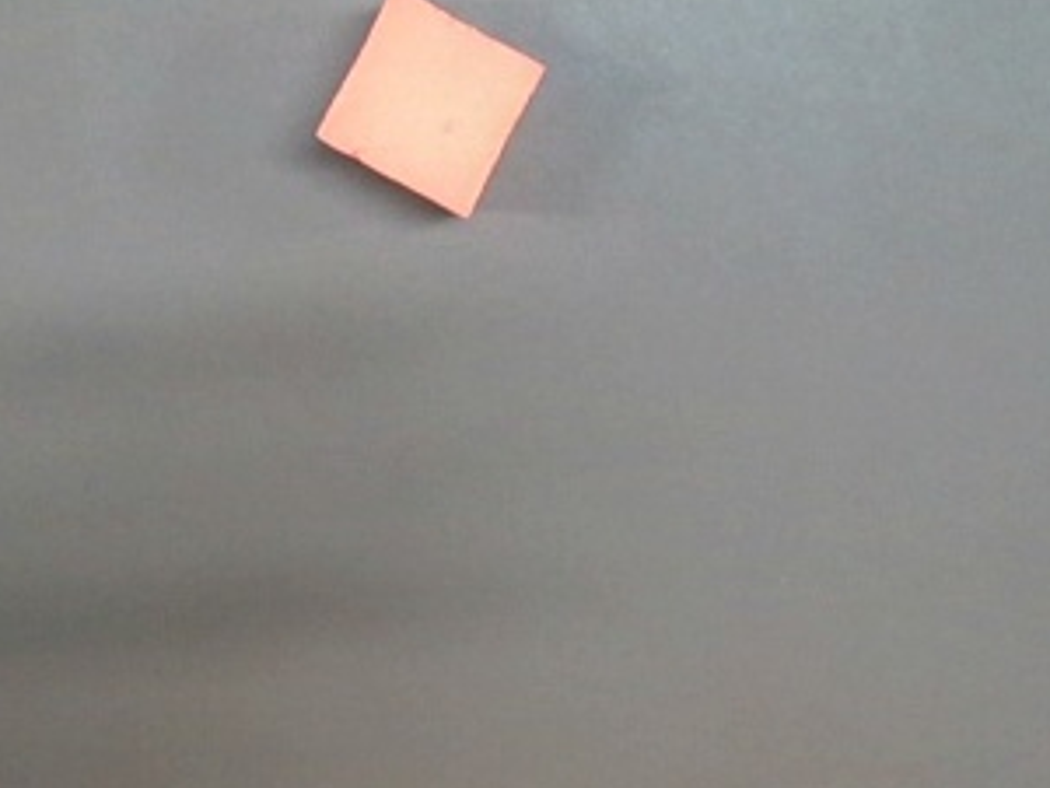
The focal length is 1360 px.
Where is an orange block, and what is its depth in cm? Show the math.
Position in the image: (432, 96)
Opposite edges: (392, 177), (471, 24)
Span in pixels = √((471 - 392)² + (177 - 24)²) = 172 px
True span ≈ 5.9 cm
Depth = focal length · true span / span in pixels = 1360 · 5.9 / 172 = 46.7 cm
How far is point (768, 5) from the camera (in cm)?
52.3
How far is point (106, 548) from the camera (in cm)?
58.9
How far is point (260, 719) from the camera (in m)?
0.612
